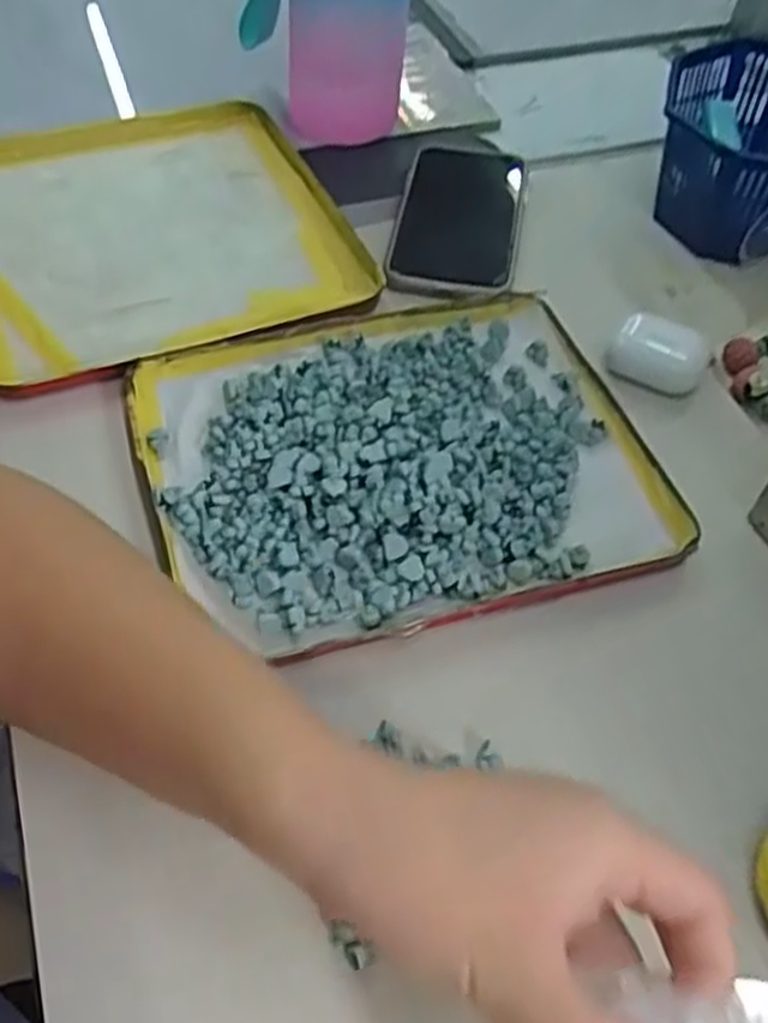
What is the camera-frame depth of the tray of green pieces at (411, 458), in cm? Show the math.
Edges: (159, 555), (643, 439)
Physical span across the view ≈ 25.2 cm
Apparent span = sqrt((643 - 159)^2 + (555 - 439)^2) = 498 px
Focal length ≈ 910 px
Depth = focal length * physical span / apparent span = 910 * 25.2 / 498 = 46.0 cm
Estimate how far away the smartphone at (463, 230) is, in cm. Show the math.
Edges: (454, 146), (454, 296)
Physical span across the view ≈ 9.6 cm
Apparent span = 296 - 146 = 150 px
Depth = focal length * physical span / apparent span = 910 * 9.6 / 150 = 58.2 cm
